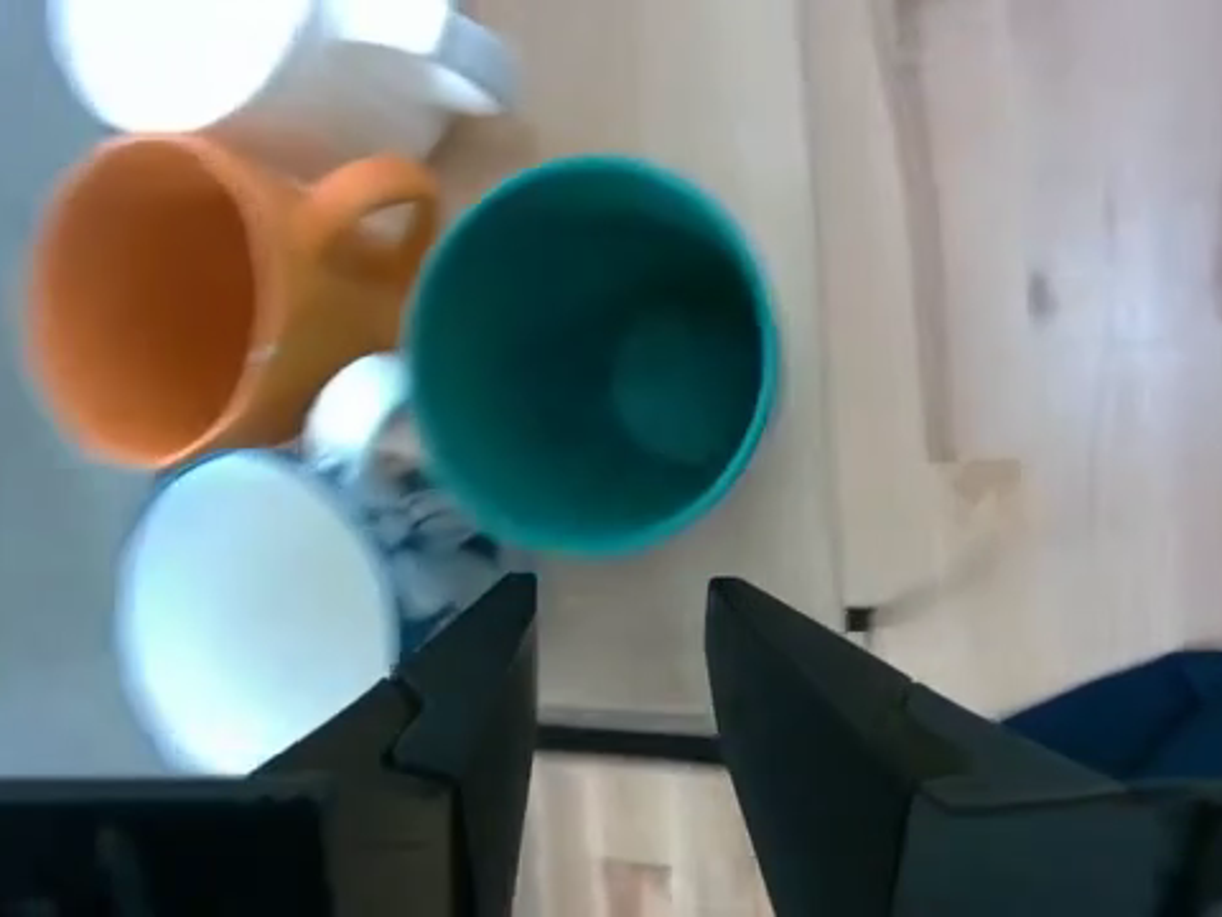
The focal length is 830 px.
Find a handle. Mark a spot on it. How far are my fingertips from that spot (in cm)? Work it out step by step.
Where the fingertips would meet: at (626, 610), depth: about 11.0 cm
Handle: at (380, 182), depth: about 20.8 cm
Ahead = object depth - fingertip depth = 20.8 - 11.0 = 9.8 cm
Right of the fingertips: about -5.3 cm
Down from the fingertips: about -9.1 cm
Distance = sqrt(ahead^2 + right^2 + down^2) = sqrt(9.8^2 + (-5.3)^2 + (-9.1)^2) = 14.4 cm
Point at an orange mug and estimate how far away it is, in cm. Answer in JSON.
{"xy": [217, 281], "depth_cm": 24.9}
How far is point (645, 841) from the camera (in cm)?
42.2
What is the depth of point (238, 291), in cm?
25.2
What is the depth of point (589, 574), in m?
0.272
